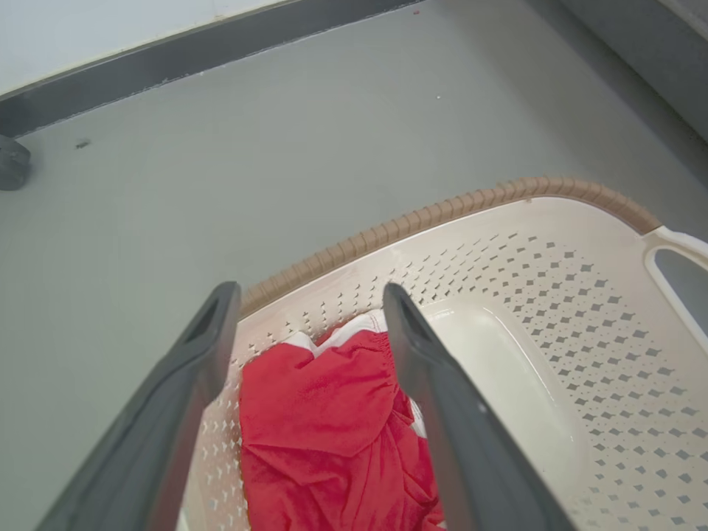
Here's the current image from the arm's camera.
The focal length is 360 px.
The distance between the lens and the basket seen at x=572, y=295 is 272 mm.
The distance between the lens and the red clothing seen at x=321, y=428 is 241 mm.
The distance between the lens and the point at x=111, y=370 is 315 mm.
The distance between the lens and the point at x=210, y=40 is 421 mm.
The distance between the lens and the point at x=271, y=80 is 455 mm.
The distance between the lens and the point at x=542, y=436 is 313 mm.
